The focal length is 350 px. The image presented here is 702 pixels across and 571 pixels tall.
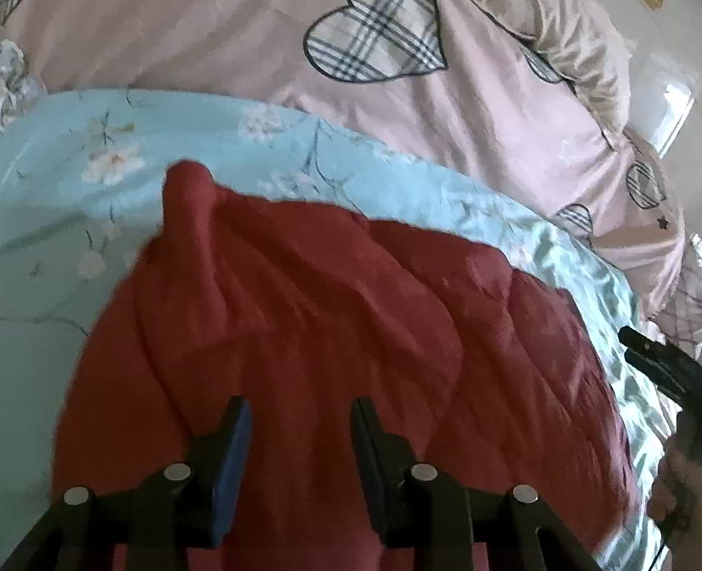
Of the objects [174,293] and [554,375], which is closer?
[174,293]

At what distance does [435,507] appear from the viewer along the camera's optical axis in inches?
2.46

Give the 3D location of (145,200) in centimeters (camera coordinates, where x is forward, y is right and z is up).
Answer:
(27.7, -18.8, 8.5)

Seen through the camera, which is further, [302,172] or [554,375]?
[302,172]

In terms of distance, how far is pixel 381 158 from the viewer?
439 millimetres

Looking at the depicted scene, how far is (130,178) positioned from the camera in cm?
27.7

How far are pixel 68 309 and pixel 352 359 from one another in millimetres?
207

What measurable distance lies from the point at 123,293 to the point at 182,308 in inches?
1.47

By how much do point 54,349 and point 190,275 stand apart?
13.0 cm

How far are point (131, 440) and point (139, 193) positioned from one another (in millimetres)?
253

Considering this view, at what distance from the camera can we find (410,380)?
6.85 inches

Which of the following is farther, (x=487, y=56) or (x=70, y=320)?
(x=487, y=56)

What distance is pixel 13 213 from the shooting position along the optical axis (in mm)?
198

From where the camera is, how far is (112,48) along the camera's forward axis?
0.903 feet

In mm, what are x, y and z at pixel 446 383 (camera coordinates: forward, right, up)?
(183, 54, -53)

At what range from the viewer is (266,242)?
7.49 inches

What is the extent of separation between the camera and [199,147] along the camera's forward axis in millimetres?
328

